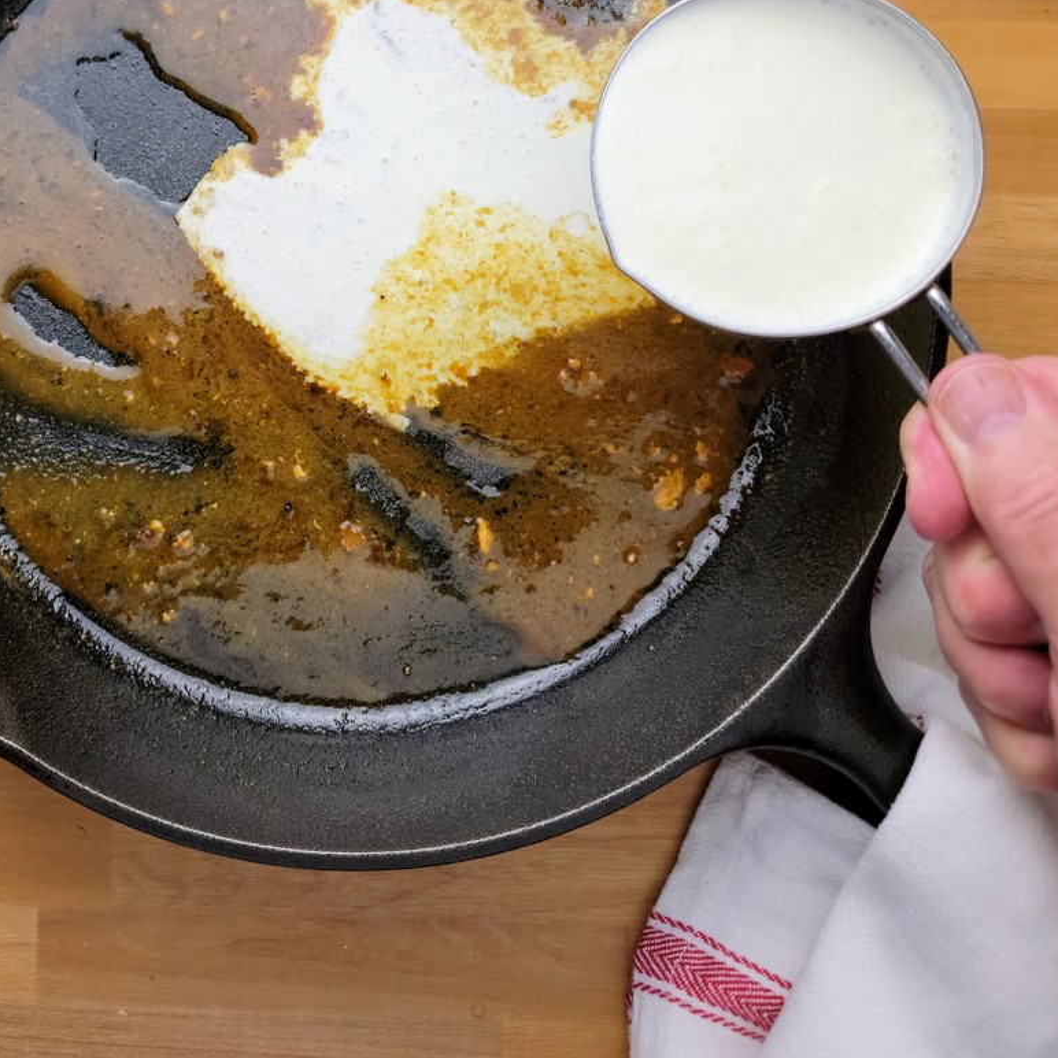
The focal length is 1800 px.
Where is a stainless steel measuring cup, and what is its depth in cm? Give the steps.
Position in the image: (755, 19)
Edge pixels: (674, 4), (968, 351)
Size in pixels = √((968 - 674)² + (351 - 4)²) = 455 px
Physical size ≈ 10.9 cm
Distance from the camera = focal length · physical size / size in pixels = 1800 · 10.9 / 455 = 43.1 cm
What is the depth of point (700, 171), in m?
0.434
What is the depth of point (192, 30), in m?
0.500
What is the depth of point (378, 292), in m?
0.490
